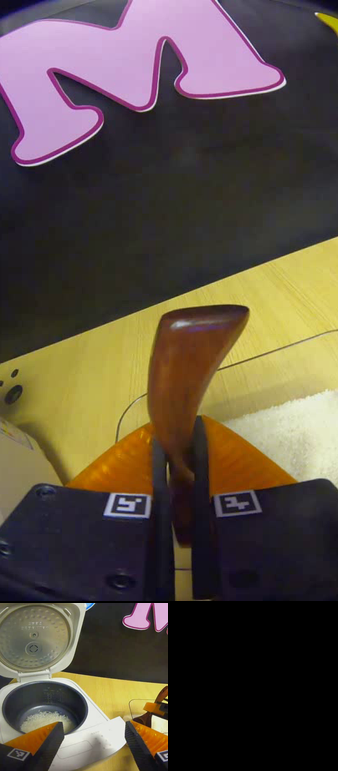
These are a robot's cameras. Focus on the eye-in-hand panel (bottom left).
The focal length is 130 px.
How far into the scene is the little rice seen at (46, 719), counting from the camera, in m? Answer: About 0.373 meters from the camera.
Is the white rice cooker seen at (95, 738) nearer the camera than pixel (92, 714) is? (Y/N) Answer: Y.
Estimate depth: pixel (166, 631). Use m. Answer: The depth is 0.432 meters.
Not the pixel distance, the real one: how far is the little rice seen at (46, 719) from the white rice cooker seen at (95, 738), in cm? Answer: Around 22.1 centimeters, point to point.
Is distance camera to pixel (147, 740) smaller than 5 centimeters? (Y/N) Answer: N.
